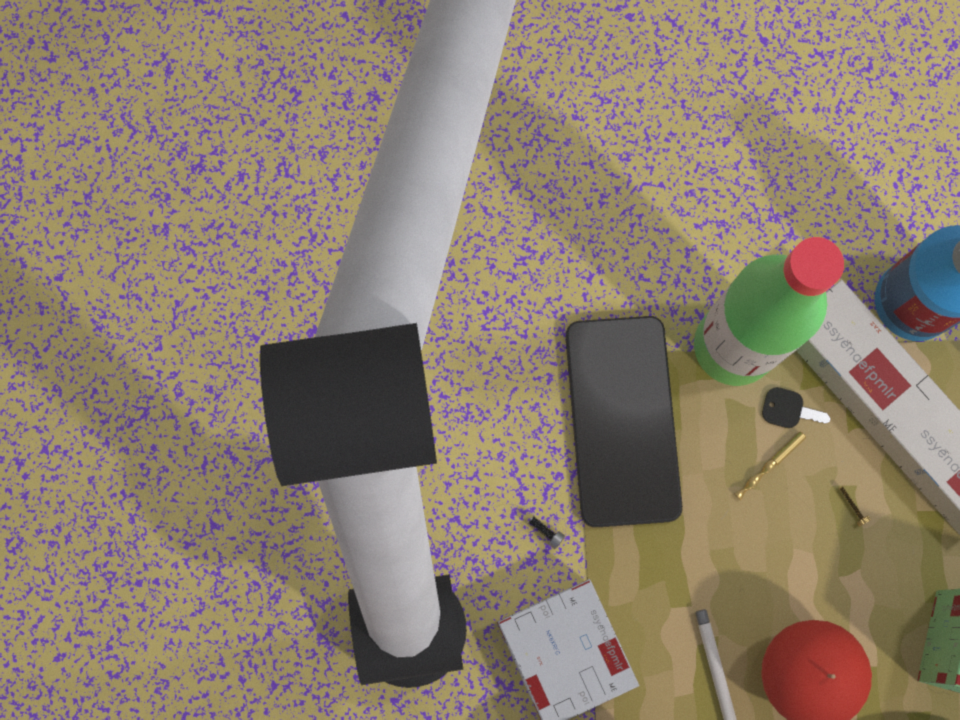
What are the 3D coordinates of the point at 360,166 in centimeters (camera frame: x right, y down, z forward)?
(-8.8, -14.2, 103.5)

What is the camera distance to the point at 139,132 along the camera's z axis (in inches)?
40.79

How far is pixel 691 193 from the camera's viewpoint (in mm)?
1036

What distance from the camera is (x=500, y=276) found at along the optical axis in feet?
3.35

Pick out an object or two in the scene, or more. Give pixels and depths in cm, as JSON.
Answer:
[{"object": "bolt", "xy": [547, 532], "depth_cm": 97.8}]

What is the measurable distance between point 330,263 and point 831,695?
1.487 feet

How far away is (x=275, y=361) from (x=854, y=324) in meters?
0.55

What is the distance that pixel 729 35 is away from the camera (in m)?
1.06

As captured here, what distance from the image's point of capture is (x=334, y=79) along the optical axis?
1.05m

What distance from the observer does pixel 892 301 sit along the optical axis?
0.99 meters

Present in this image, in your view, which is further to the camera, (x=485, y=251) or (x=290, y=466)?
(x=485, y=251)

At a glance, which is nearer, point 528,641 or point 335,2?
point 528,641

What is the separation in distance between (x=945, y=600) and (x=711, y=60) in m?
0.42

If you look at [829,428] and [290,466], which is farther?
[829,428]

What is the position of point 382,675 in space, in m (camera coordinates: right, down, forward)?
(-0.058, 0.189, 0.845)

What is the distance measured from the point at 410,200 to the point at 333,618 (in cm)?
43.6

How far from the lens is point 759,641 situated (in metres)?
0.97

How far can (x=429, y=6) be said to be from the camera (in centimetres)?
73.8
